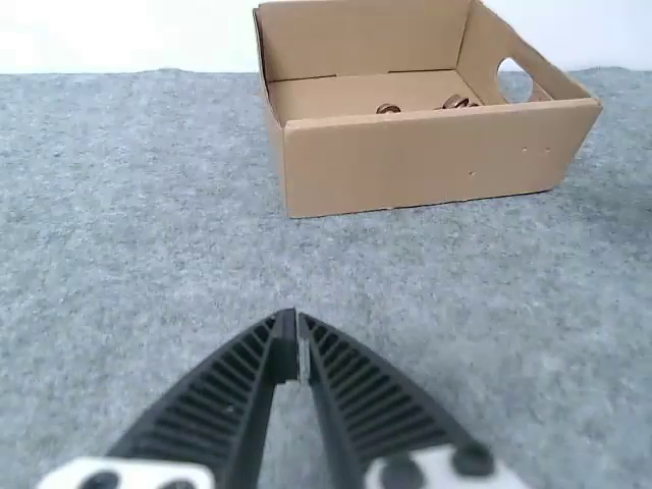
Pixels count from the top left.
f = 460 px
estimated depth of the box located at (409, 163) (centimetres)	27.4
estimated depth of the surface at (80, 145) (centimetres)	34.0
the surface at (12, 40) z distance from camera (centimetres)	39.7
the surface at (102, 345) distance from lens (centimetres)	22.5
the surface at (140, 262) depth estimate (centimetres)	26.3
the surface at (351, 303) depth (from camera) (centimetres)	24.7
